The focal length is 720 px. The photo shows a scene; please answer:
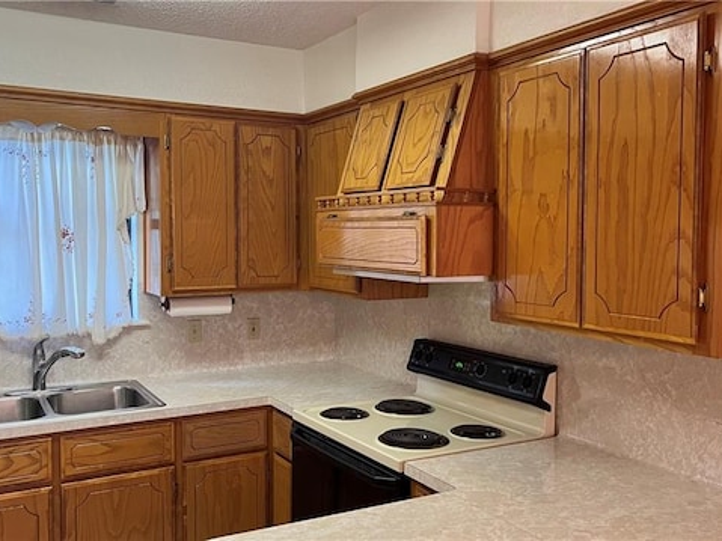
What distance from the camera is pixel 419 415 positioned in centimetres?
279

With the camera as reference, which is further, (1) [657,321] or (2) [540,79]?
(2) [540,79]

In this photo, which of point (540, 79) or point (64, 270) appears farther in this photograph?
point (64, 270)

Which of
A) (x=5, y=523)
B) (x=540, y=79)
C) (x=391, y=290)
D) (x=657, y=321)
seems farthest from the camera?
(x=391, y=290)

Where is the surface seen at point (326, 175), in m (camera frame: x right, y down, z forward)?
(-0.16, -0.44, 3.37)

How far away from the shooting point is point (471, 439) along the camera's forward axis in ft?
8.06

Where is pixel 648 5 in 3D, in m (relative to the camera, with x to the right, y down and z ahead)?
(0.71, -0.66, 1.79)

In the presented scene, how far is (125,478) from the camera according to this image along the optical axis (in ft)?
9.39

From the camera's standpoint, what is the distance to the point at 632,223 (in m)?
1.87

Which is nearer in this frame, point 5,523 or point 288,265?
point 5,523

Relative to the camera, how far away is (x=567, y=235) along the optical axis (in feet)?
6.78

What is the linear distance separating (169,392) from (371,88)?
1574 mm

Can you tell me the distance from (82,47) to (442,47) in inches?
64.1

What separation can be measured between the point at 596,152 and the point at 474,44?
0.63 meters

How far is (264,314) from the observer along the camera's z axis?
12.5 feet

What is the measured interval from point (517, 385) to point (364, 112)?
124cm

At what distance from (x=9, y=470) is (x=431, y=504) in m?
1.65

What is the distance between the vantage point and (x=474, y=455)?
2.28 meters

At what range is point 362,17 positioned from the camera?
3.02 m

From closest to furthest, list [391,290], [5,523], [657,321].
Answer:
1. [657,321]
2. [5,523]
3. [391,290]

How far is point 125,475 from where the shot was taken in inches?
113

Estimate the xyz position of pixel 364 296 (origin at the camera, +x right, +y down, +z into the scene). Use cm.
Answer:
(1, 11, 314)

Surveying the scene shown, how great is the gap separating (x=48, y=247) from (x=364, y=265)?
148 cm
